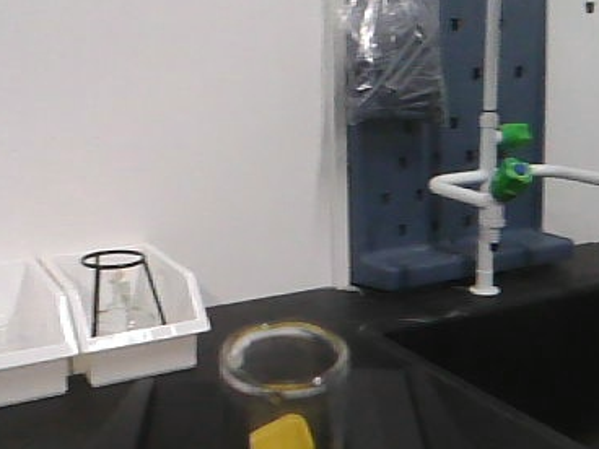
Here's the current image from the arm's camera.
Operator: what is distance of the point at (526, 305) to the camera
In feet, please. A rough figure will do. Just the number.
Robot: 4
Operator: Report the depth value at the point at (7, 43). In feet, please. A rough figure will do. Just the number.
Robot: 3
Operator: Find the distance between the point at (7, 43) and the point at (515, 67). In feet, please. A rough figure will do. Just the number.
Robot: 3
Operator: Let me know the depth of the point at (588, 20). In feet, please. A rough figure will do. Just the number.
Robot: 5
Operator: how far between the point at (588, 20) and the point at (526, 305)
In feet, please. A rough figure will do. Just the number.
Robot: 2
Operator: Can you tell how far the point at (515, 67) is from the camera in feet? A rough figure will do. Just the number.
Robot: 4
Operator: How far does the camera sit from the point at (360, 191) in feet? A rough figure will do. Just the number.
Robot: 4
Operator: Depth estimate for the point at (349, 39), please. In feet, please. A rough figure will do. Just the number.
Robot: 4
